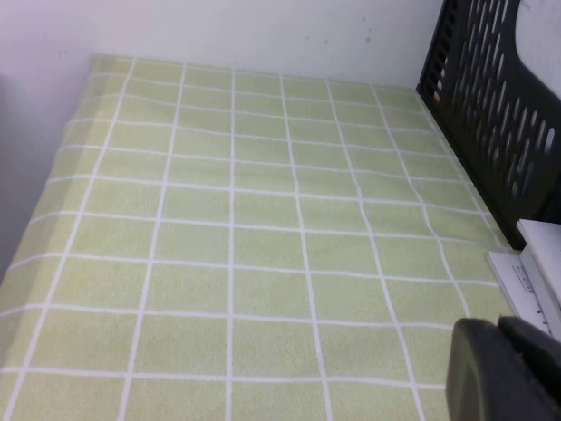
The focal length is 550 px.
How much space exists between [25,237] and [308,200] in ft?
0.638

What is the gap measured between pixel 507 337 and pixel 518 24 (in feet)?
1.292

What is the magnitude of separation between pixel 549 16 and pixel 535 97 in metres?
0.056

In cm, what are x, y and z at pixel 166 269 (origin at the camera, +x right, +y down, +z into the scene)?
(-6.9, 3.6, 33.6)

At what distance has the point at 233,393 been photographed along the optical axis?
27.2 centimetres

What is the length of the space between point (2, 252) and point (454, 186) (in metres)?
0.563

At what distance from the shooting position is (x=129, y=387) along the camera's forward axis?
0.267m

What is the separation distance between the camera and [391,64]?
23.95 inches

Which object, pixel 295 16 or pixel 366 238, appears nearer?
pixel 366 238

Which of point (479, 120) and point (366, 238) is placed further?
point (479, 120)

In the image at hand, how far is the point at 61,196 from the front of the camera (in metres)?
0.381

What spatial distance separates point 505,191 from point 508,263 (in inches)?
2.64

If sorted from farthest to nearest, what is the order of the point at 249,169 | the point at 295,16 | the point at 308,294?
the point at 295,16 > the point at 249,169 > the point at 308,294

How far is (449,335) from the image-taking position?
0.326m

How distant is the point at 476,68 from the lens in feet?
1.621

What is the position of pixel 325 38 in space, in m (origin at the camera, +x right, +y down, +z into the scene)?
(0.047, -0.181, 0.583)

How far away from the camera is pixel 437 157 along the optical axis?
0.502 meters

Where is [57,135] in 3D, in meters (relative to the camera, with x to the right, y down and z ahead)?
(-0.246, -0.083, 0.617)

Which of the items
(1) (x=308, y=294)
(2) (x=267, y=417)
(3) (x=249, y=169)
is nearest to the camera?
(2) (x=267, y=417)

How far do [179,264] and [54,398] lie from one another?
10.8cm

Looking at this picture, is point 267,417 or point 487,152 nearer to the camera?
point 267,417

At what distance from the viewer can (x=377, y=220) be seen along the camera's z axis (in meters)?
0.408

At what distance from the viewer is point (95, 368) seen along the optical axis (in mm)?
273
